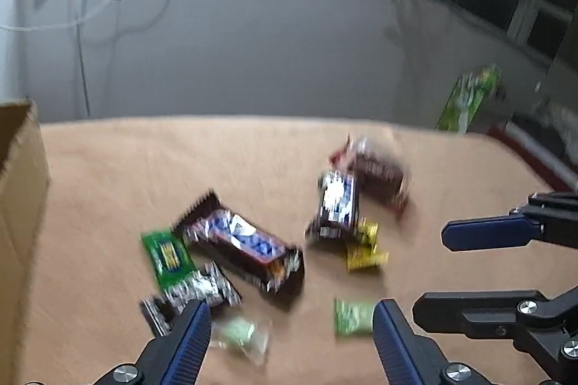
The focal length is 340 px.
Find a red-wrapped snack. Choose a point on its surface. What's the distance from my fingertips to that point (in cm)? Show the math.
Where the fingertips would meet: pixel (292, 304), depth ≈ 13.1 cm
Red-wrapped snack: pixel (380, 173), depth ≈ 27.6 cm
Ahead = object depth - fingertip depth = 27.6 - 13.1 = 14.5 cm
Right of the fingertips ≈ 7.2 cm
Down from the fingertips ≈ -6.9 cm
Straight-line distance = √(ahead² + right² + down²) = √(14.5² + 7.2² + (-6.9)²) = 17.6 cm
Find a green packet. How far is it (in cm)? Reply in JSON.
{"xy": [170, 259], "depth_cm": 18.9}
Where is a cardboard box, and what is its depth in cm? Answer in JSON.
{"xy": [0, 216], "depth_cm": 11.9}
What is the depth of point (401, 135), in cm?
40.3
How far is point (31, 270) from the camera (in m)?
0.159
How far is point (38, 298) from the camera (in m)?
0.148
